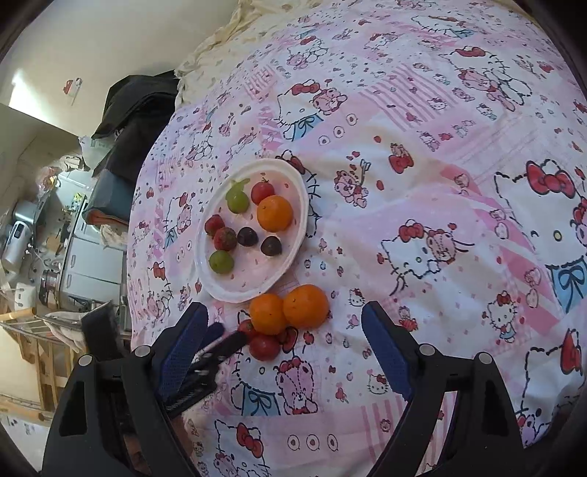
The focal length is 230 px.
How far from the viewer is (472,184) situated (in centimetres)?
13.9

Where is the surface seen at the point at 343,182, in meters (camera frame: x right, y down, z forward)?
(0.065, -0.067, 0.235)

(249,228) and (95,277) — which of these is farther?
(95,277)

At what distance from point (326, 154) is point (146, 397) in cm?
26.3

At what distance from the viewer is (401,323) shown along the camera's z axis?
15.2 cm

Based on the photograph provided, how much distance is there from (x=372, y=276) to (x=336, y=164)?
0.129 m

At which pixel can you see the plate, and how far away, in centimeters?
[293,250], 23.8 centimeters

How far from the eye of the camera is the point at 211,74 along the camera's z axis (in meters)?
0.755

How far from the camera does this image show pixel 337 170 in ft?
0.775

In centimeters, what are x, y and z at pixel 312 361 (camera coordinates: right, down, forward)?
(2.6, 11.2, 19.5)

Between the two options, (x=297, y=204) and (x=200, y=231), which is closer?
(x=297, y=204)

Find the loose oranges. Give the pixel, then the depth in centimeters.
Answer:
(290,308), 20.3 centimeters

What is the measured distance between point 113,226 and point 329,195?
2.156 feet

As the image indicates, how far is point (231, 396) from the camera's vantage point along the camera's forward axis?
0.217 metres

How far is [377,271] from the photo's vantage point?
0.174 meters

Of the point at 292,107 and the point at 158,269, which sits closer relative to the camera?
the point at 292,107

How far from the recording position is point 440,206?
0.155m

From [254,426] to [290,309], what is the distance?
0.149m

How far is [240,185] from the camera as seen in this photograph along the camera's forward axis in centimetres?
33.8

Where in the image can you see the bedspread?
(440, 184)
